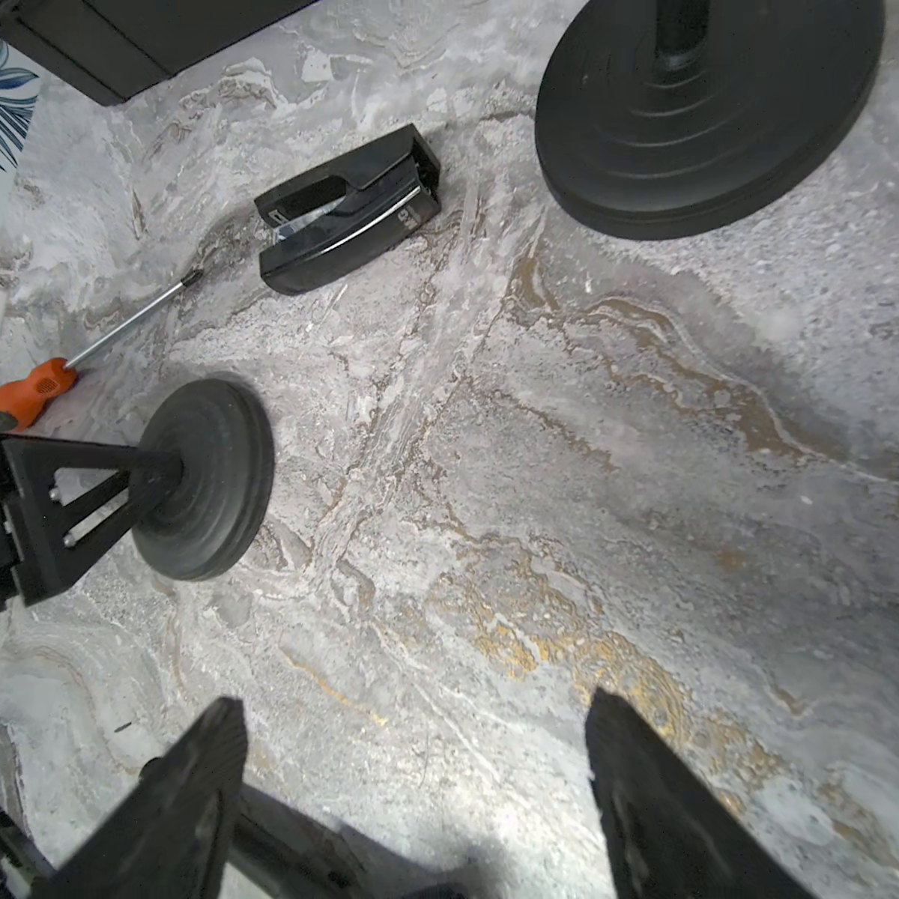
Query: In this photo, is the gripper on the right or the left side of the black stapler?
Result: right
Query: What horizontal direction, left or right, takes the smaller black disc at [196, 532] to the black stapler in this picture?
Result: right
Query: The black stapler stays where it is. Does the smaller black disc need to move up or down in the image to get there?
Result: up
